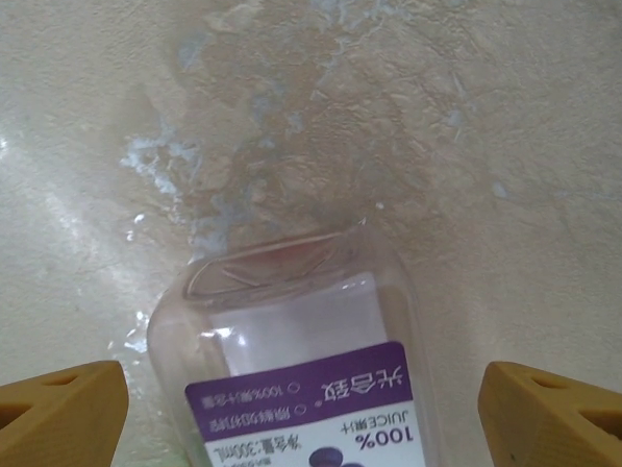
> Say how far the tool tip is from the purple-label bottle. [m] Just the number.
0.005
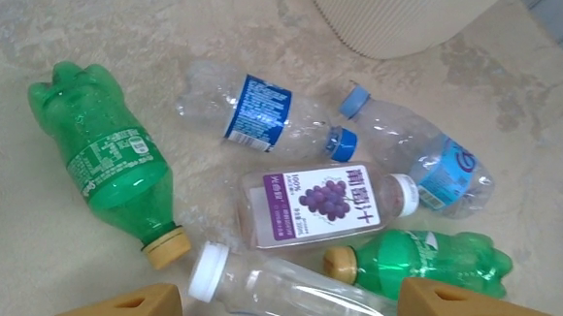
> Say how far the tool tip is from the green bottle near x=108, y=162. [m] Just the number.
0.193
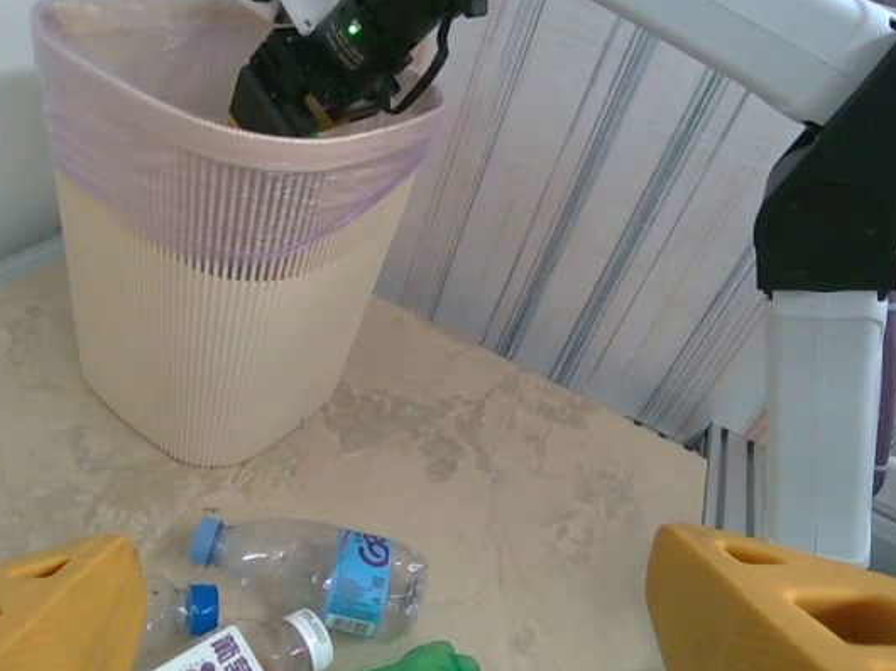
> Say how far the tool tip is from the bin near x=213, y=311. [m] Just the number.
0.359
